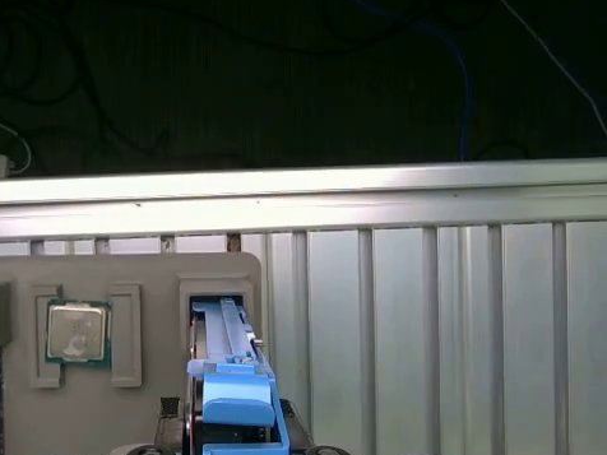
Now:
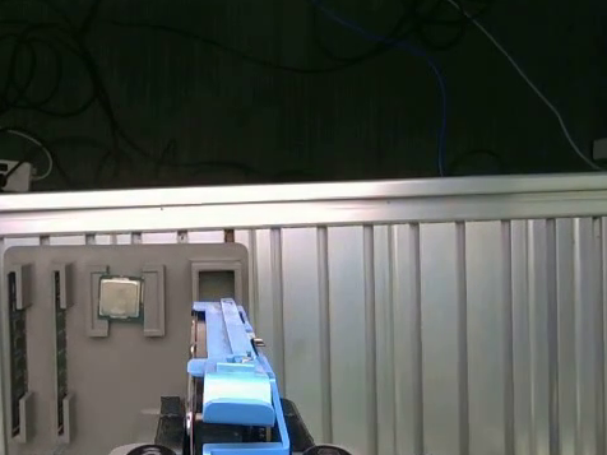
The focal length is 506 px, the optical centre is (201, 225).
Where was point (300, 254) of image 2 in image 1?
[333, 268]
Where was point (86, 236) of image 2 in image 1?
[31, 243]
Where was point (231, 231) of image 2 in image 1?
[236, 236]
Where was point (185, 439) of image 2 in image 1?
on the gripper
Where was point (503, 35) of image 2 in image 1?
[532, 14]
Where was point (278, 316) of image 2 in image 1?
[303, 356]
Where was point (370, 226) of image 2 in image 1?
[432, 229]
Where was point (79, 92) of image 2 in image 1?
[61, 76]
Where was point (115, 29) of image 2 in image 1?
[101, 7]
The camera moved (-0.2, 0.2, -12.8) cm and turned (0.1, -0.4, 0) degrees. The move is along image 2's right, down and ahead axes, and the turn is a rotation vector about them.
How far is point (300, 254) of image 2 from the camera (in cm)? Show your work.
In image 1: (333, 268)
Lens distortion: small
Without the rotation = (333, 268) rotated by (-0.1, 0.4, 0) degrees = (337, 269)
Parallax in x = 337 - 300 = 37 px
Pixels from centre = 337 - 201 = 136 px
Depth = (focal length · move right - pixels from centre · move ahead) / parallax = (506 · (-0.2) - 136 · (-12.8)) / 37 = (-101.2 - (-1740.8)) / 37 = 1639.6 / 37 = 44.3 cm
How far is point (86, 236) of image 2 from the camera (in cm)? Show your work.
In image 1: (31, 243)
Lens distortion: small
Without the rotation = (31, 243) rotated by (-0.1, 0.4, 0) degrees = (35, 244)
Parallax in x = 35 - 86 = -51 px
Pixels from centre = 35 - 201 = -166 px
Depth = (focal length · move right - pixels from centre · move ahead) / parallax = (506 · (-0.2) - (-166) · (-12.8)) / (-51) = (-101.2 - 2124.8) / (-51) = -2226 / (-51) = 43.6 cm
